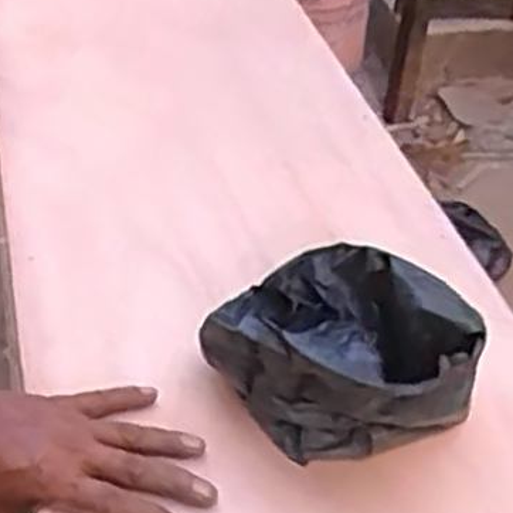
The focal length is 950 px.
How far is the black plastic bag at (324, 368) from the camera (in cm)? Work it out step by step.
Opposite edges: (197, 337), (487, 337)
Actual size ≈ 20.5 cm
Apparent size = 487 - 197 = 290 px
Distance = focal length * actual size / apparent size = 950 * 20.5 / 290 = 67.2 cm
